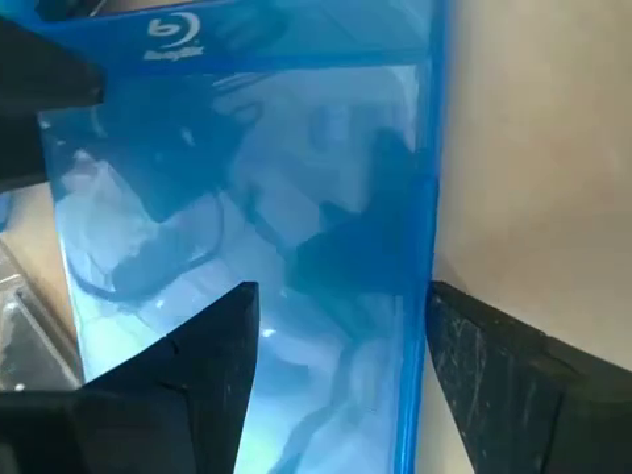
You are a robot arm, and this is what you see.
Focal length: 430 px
Which is closer to where the photo was taken from, the spot at (x=576, y=144) or the spot at (x=394, y=300)? Reply in plain English.
=> The nearer one is the spot at (x=576, y=144).
Camera-wise, the spot at (x=220, y=395) or the spot at (x=40, y=410), which is closer? Reply in plain English.
=> The spot at (x=40, y=410), it seems.
Determine whether the spot at (x=341, y=144) is located at a distance greater than 20 cm from the camera. Answer yes or no.
=> no
